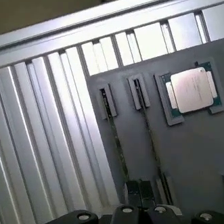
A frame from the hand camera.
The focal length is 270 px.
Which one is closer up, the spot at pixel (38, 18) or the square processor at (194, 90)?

the square processor at (194, 90)

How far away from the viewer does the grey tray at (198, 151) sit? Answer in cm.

28.9 centimetres

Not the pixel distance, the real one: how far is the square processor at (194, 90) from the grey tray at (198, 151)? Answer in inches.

2.7 inches

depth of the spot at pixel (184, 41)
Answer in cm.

29.5 centimetres

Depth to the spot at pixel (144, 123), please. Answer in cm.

29.1 centimetres

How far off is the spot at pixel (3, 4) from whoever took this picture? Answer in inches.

45.4 inches

